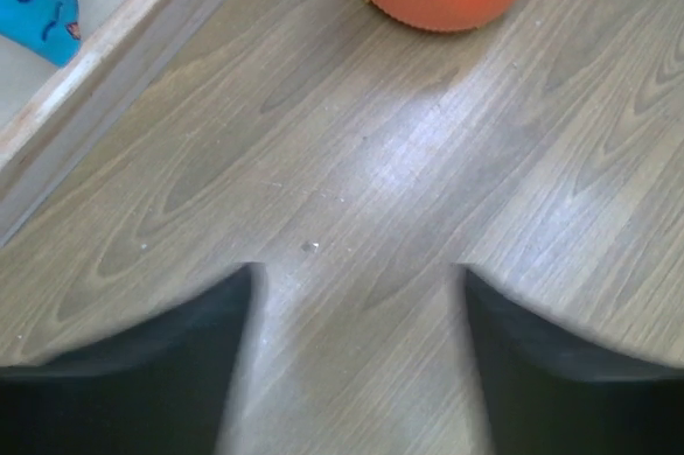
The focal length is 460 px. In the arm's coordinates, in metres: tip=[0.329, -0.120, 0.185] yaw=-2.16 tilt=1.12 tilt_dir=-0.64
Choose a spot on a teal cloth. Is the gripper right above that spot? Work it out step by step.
Teal cloth: at (39, 7)
Where the gripper would land: (340, 302)
Error right in the image ≈ -0.163 m
Error up in the image ≈ 0.146 m
Image right, in the arm's axes = (cos(yaw), sin(yaw)) = (cos(-2.16), sin(-2.16)) = (-0.556, -0.831)
Image up, in the arm's axes = (-sin(yaw), cos(yaw)) = (0.831, -0.556)
Move = error right · image right + error up · image up = -0.163 · (-0.556, -0.831) + 0.146 · (0.831, -0.556) = (0.212, 0.054) m
Target = tip + move = (0.329, -0.120) + (0.212, 0.054) = (0.541, -0.066) m
Length of the move = √(0.212² + 0.054²) = 0.219 m
Lined up (within 0.02 m)? 0.219 ≥ 0.02, so no
